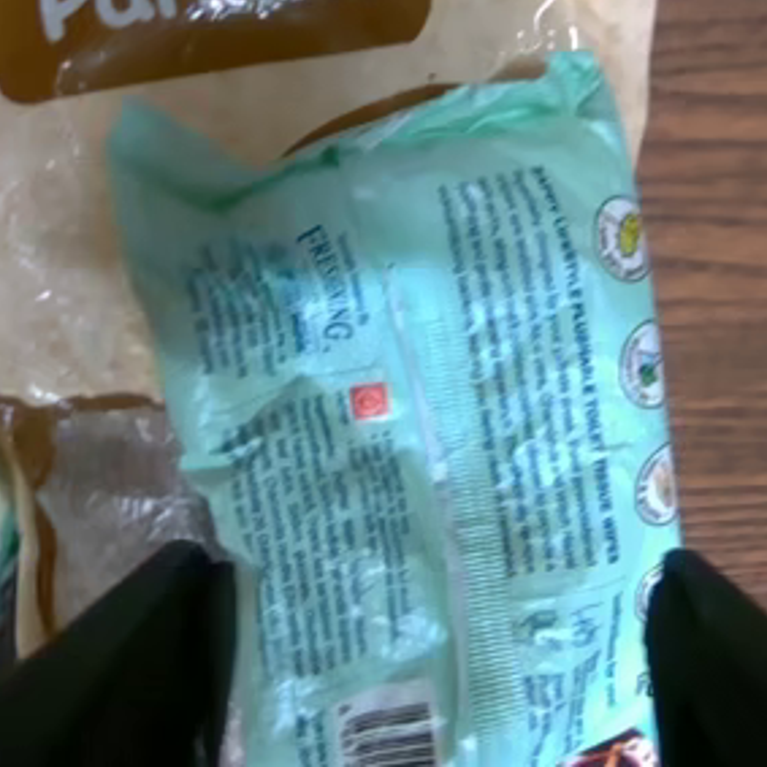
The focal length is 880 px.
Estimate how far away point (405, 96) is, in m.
0.142
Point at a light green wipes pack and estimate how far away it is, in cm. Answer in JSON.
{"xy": [399, 294], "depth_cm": 12.5}
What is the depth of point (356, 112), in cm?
14.0
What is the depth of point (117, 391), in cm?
13.5
